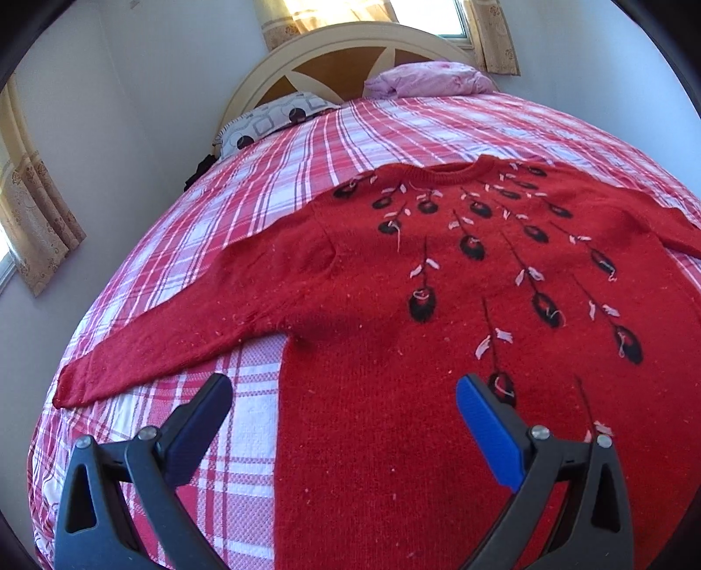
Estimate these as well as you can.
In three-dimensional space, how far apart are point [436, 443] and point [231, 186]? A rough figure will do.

About 645 mm.

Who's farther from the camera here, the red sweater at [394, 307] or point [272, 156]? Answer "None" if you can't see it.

Point [272, 156].

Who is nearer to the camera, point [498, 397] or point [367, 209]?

Point [498, 397].

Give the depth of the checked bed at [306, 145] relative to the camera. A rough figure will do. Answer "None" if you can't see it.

About 636 mm.

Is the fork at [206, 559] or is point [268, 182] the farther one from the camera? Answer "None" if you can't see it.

None

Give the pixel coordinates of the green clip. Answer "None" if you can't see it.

None

